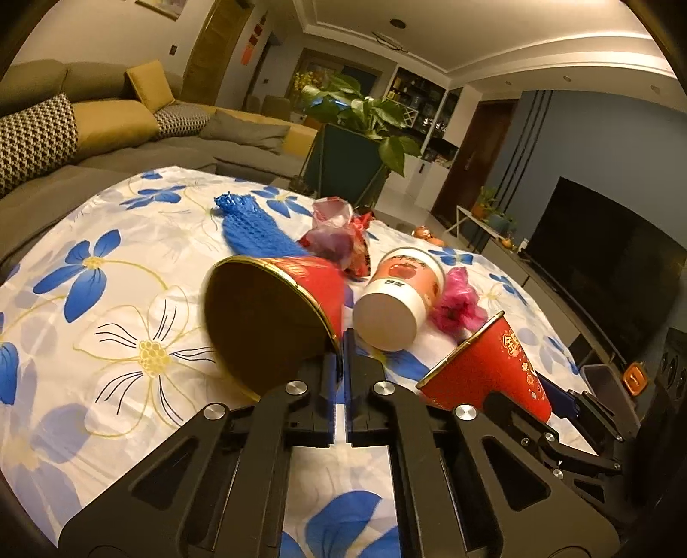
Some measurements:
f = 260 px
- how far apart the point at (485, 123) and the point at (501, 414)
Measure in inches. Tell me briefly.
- A string stretched from the point at (485, 123) to the point at (501, 414) would measure 174.1 inches.
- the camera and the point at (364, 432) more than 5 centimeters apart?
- yes
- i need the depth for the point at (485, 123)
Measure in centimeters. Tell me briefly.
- From the lens, the point at (485, 123) is about 311.9 centimeters away.
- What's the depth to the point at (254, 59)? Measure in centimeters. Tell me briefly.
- The point at (254, 59) is at a depth of 283.9 centimeters.
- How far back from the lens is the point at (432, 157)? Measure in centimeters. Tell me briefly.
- Measured from the camera, the point at (432, 157) is 419.6 centimeters away.
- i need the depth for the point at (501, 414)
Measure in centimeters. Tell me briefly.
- From the lens, the point at (501, 414) is about 11.0 centimeters away.
